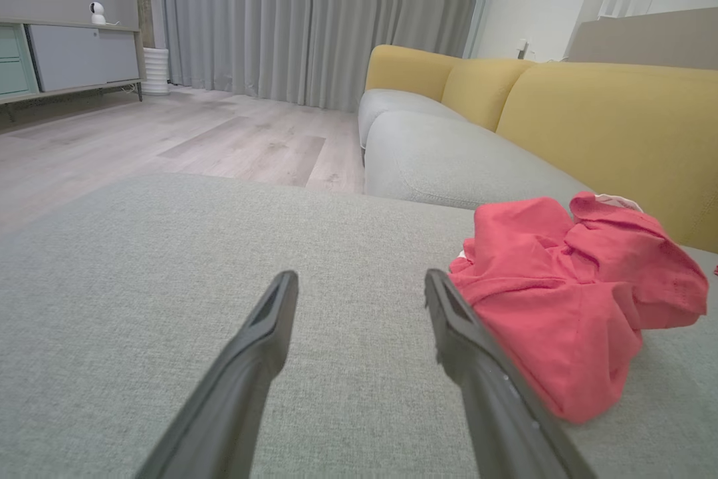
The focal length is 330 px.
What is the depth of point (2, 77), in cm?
138.8
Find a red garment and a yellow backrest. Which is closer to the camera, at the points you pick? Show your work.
Red garment: at (568, 283), depth ≈ 20.5 cm
Yellow backrest: at (665, 135), depth ≈ 70.4 cm
Comparison: 20.5 < 70.4
Answer: red garment
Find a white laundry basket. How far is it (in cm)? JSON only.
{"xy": [154, 87], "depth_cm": 266.4}
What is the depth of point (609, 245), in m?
0.209
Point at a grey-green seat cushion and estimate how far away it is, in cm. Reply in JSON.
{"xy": [89, 315], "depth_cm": 21.1}
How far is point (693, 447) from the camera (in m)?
0.193
